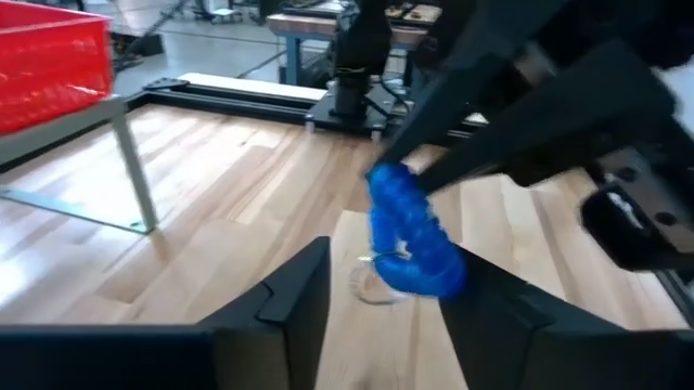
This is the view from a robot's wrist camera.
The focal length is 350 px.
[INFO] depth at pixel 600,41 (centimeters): 11
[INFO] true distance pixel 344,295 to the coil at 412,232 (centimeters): 23
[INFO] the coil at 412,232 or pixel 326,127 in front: coil at 412,232
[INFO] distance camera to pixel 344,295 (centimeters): 30
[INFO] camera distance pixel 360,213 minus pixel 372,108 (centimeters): -19
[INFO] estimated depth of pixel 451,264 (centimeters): 8
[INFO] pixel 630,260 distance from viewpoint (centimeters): 14
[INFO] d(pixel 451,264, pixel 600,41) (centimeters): 9
